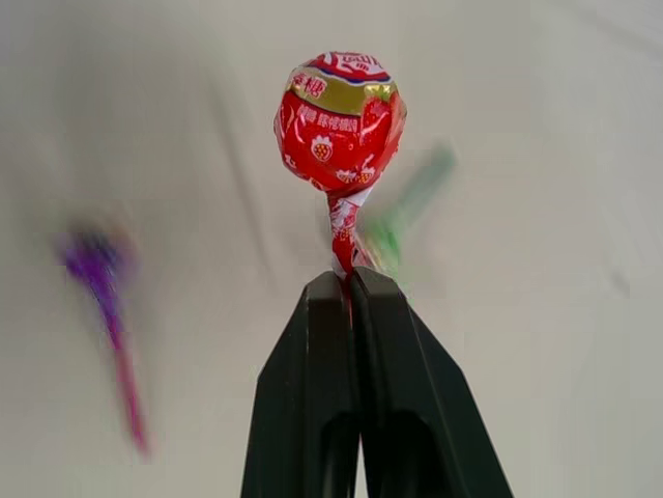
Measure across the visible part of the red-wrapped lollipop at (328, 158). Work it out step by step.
Real size ≈ 2.3 cm
Endpoints: (278, 147), (382, 171)
Apparent size = √((382 − 278)² + (171 − 147)²) = 107 px
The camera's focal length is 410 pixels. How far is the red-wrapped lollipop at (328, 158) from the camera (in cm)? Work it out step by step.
Distance = focal length × real size / apparent size = 410 × 2.3 / 107 = 8.8 cm
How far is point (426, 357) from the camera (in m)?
0.07
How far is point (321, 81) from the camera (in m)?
0.09
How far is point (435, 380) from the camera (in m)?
0.06
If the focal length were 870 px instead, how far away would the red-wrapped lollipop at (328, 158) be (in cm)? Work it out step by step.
Distance = focal length × real size / apparent size = 870 × 2.3 / 107 = 18.7 cm
